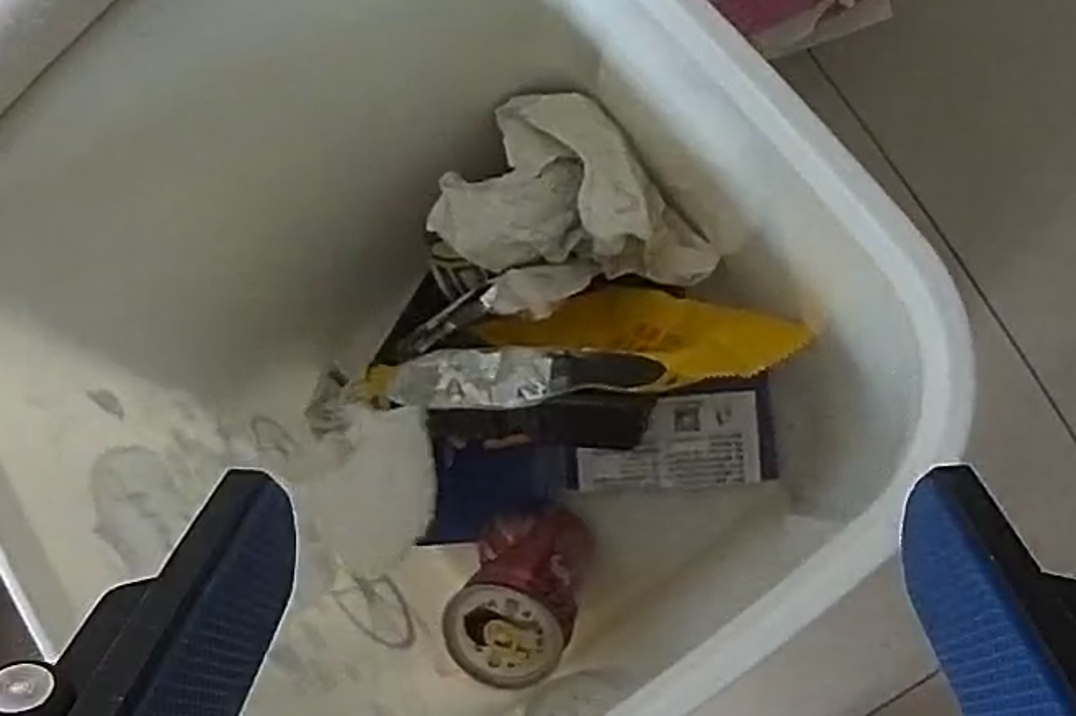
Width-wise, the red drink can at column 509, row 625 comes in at 4.1 cm.
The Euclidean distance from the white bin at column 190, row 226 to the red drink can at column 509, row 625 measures 18.7 cm.
